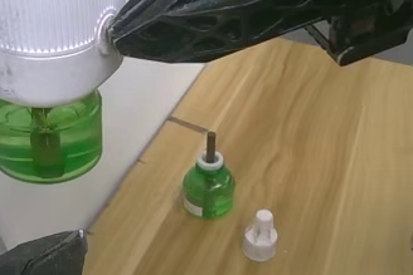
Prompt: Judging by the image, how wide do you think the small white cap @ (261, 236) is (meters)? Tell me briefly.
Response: Probably around 0.026 metres.

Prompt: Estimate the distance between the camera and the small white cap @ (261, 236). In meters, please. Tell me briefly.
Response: 0.377 metres, roughly.

